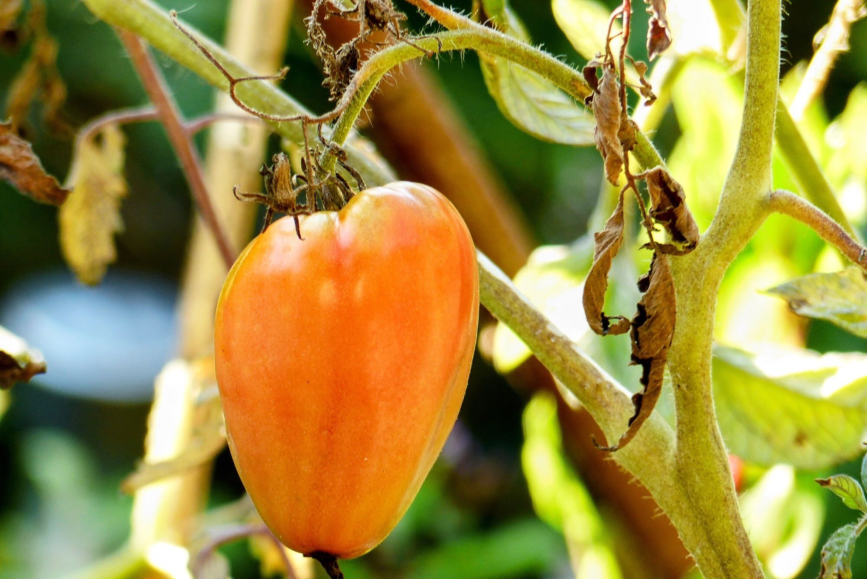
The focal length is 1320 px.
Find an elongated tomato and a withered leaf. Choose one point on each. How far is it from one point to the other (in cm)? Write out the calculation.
Elongated tomato: pixel (347, 362), depth: about 28.9 cm
Withered leaf: pixel (651, 340), depth: about 29.5 cm
Difference across the image: about 6.8 cm
Depth difference = 29.5 - 28.9 = 0.6 cm
Straight-line distance = sqrt(difference across the image^2 + depth difference^2) = sqrt(6.8^2 + 0.6^2) = 6.8 cm
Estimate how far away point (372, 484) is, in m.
0.294
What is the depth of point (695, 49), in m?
0.431
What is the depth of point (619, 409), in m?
0.327
